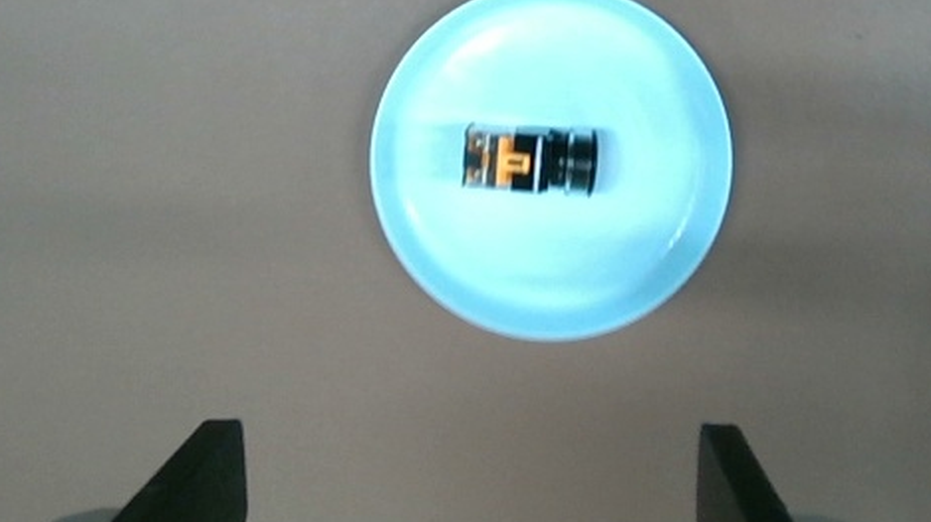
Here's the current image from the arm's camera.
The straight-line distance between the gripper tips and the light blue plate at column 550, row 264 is 25.5cm.
